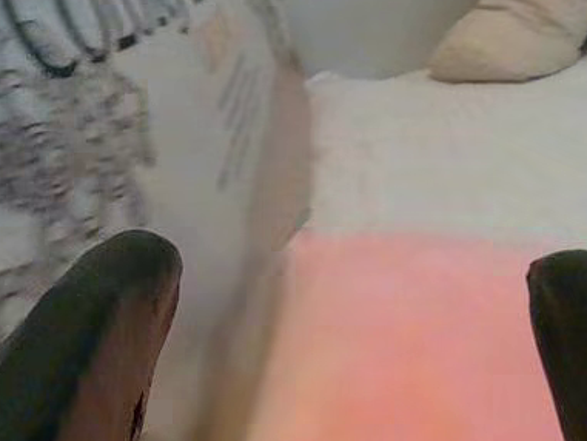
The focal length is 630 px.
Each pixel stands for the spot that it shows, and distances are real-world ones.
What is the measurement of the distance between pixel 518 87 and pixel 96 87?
0.762m

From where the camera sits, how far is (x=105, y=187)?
0.281 metres

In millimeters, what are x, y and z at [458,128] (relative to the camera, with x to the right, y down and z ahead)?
(217, -120, 827)

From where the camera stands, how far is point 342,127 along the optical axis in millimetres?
908

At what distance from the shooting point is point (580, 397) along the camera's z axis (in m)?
0.085

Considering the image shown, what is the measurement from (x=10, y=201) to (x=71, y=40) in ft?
0.367

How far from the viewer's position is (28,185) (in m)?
0.225

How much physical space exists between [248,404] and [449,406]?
0.253ft

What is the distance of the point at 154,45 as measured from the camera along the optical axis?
407mm

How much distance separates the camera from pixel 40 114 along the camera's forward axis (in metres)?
0.248

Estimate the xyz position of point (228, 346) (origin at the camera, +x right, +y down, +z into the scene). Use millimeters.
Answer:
(-39, 75, 382)

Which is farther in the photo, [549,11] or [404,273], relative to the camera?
[549,11]

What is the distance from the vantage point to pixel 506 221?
59.2 centimetres

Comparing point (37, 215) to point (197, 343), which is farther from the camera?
point (197, 343)

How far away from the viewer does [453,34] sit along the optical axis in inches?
39.30

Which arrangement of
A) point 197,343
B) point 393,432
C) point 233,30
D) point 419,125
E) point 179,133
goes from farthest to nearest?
point 419,125 → point 233,30 → point 179,133 → point 197,343 → point 393,432

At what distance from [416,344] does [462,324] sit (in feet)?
0.075

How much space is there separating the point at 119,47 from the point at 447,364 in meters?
0.241

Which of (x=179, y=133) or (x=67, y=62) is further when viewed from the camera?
(x=179, y=133)

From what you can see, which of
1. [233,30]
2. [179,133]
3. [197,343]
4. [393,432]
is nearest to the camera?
[393,432]

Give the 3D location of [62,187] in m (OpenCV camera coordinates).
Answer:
(-0.090, -0.013, 0.246)

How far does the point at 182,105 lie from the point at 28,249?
0.227 m

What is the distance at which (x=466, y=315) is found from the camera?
263 mm
